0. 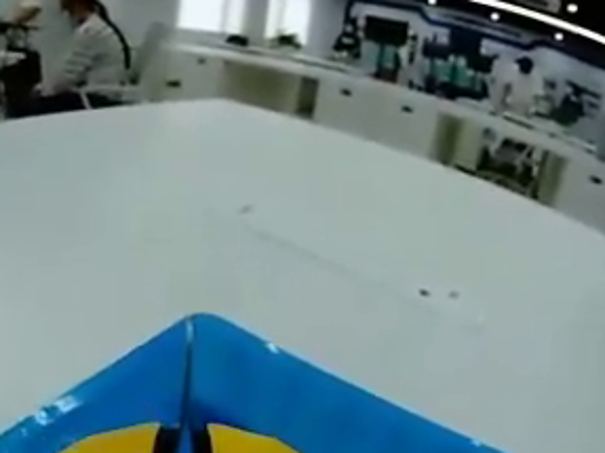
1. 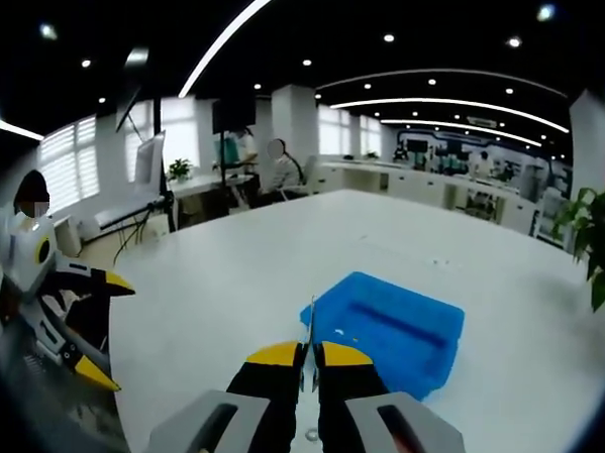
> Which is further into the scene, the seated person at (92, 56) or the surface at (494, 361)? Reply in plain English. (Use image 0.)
The seated person at (92, 56), I'd say.
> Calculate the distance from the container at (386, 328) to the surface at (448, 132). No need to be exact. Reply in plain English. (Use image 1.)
About 6136 millimeters, straight-line.
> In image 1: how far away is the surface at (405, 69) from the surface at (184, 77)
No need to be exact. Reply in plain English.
That's roughly 4030 millimeters.
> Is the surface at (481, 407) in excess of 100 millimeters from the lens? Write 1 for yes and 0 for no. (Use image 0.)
1
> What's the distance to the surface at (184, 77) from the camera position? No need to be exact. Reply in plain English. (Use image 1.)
Estimated at 2850 millimeters.
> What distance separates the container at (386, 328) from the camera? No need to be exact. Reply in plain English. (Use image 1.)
Roughly 244 millimeters.
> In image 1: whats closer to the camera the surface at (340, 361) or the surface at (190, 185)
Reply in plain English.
That would be the surface at (340, 361).
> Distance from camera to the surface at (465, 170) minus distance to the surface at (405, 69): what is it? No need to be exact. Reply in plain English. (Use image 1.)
by 1251 millimeters
